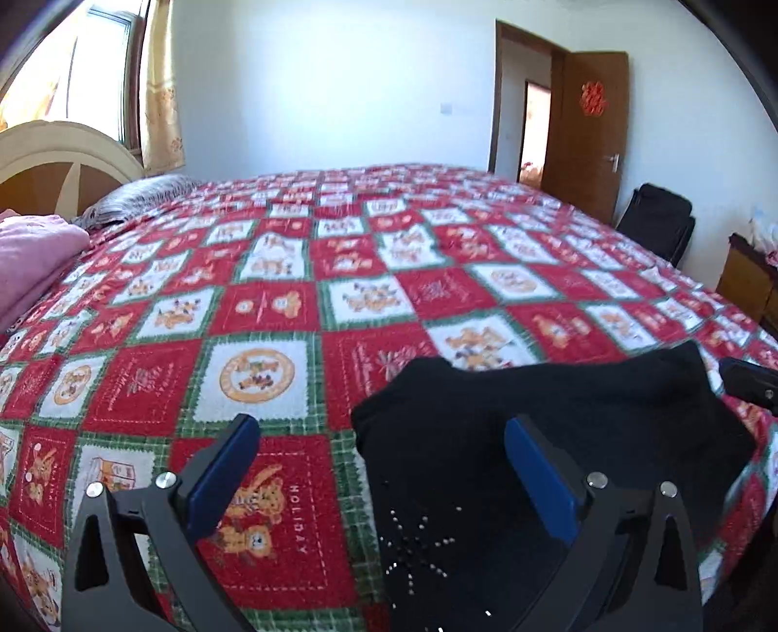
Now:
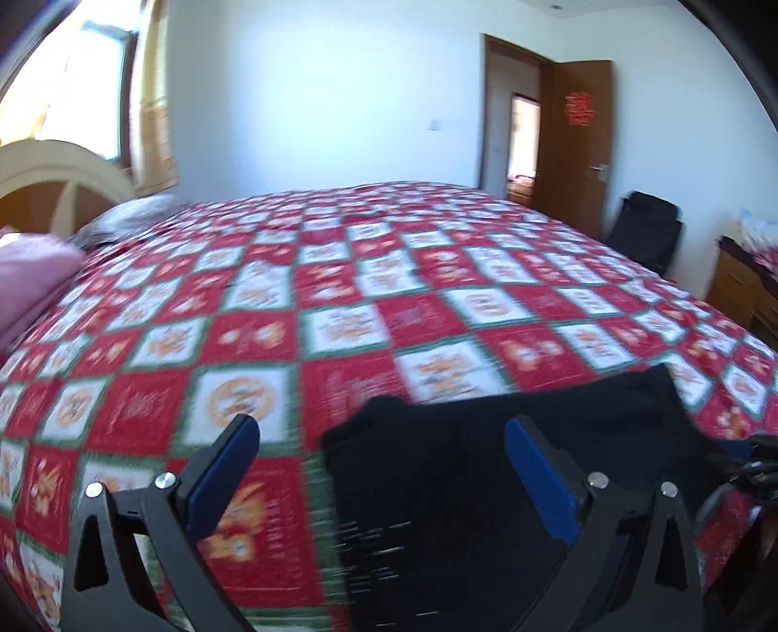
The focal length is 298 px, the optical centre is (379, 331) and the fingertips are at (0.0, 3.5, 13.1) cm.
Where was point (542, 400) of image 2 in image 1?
[580, 376]
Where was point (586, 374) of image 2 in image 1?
[616, 355]
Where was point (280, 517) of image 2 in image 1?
[302, 505]
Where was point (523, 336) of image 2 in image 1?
[551, 314]
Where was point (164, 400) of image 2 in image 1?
[171, 374]
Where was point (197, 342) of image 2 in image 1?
[208, 312]
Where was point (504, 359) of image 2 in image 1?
[535, 335]
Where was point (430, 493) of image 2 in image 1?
[479, 475]
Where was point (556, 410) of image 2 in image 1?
[594, 386]
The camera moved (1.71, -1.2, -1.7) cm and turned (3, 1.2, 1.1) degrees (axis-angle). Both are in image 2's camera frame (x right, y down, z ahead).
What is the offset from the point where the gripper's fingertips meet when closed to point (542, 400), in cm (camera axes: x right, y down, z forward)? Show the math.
Same point in image 1: (580, 376)
Lens distortion: too large to triangulate
Depth by eye ≈ 16.4 cm
Right of the camera ≈ 10.3 cm
Down from the camera ≈ 4.3 cm
From the fingertips = (right, down, depth) - fingertips = (10.3, 4.3, 16.4) - (0.0, 3.5, 13.1) = (10.3, 0.8, 3.3) cm
Is that point where the fingertips would close? no
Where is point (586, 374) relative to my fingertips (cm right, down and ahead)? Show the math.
Same point in image 1: (616, 355)
Lens distortion: too large to triangulate
Depth by eye ≈ 23.2 cm
Right of the camera ≈ 19.7 cm
Down from the camera ≈ 4.1 cm
From the fingertips = (right, down, depth) - fingertips = (19.7, 4.1, 23.2) - (0.0, 3.5, 13.1) = (19.7, 0.6, 10.1) cm
Is that point where the fingertips would close? no
